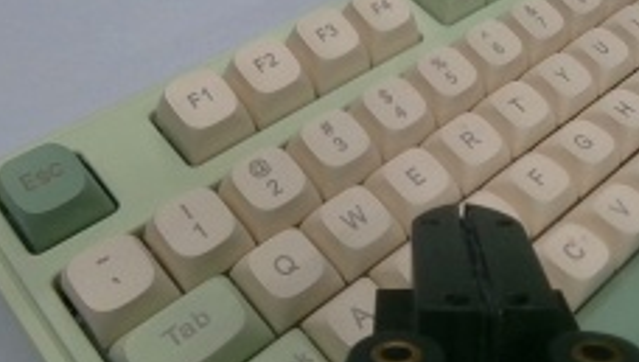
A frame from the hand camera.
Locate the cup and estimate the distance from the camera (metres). I can't see the cup here.
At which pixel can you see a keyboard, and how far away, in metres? (267, 65), 0.156 m
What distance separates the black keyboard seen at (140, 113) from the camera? I'd need a view that shows the black keyboard, and this one doesn't.
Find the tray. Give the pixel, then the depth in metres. I don't see the tray anywhere in the frame.
